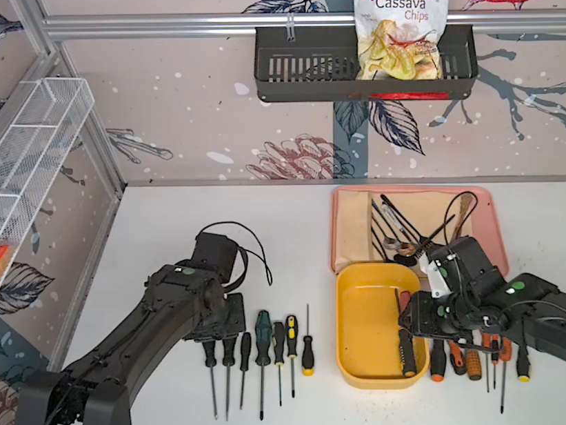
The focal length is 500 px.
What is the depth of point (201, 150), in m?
1.219
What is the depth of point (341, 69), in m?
1.082
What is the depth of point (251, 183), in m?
1.268
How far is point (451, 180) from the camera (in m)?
1.254
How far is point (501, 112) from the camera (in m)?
1.163
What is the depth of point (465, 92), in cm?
92.7
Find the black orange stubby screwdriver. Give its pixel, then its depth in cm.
(438, 361), 90.9 cm
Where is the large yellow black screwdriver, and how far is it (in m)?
(293, 349), 0.943 m
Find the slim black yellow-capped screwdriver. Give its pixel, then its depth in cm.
(309, 370), 90.7 cm
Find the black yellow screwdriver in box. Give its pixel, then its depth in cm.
(279, 358), 93.0 cm
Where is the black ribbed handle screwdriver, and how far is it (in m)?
(244, 366), 0.921 m
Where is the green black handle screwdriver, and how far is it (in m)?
(263, 361), 0.917 m
